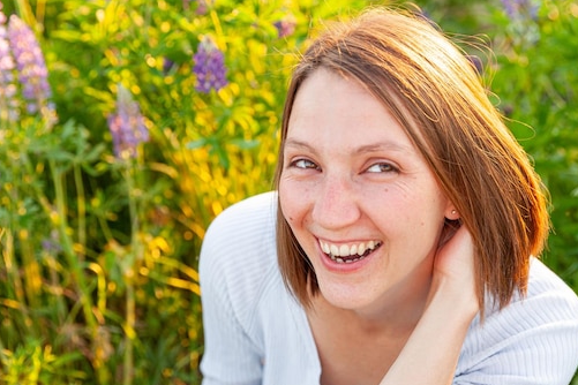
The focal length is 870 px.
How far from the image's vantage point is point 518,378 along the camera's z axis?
1.63m

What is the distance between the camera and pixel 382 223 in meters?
1.45

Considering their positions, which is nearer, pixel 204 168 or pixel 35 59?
pixel 35 59

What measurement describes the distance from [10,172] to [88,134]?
32 cm

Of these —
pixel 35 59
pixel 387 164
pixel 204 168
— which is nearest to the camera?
pixel 387 164

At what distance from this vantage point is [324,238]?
1.50 m

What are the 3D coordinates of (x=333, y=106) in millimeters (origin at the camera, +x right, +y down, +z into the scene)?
(74, -141, 1437)

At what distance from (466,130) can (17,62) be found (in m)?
1.14

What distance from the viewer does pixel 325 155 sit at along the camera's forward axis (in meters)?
1.44

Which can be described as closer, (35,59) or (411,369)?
(411,369)

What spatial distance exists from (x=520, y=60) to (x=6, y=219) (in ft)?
5.10

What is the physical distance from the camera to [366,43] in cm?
148

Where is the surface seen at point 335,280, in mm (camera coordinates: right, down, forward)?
(81, 155, 1534)

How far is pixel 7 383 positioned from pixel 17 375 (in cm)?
14

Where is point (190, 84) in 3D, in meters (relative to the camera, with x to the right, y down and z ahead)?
(-0.25, -0.28, 2.25)

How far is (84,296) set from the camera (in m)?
2.20

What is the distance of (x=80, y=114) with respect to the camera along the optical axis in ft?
8.51

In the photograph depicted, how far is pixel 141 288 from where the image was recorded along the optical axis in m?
2.54

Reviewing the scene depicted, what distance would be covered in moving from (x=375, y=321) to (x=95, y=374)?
101cm

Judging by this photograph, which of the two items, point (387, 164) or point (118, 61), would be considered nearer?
point (387, 164)

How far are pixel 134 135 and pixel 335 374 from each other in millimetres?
723

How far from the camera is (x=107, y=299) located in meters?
2.60

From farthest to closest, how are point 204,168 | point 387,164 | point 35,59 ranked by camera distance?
1. point 204,168
2. point 35,59
3. point 387,164
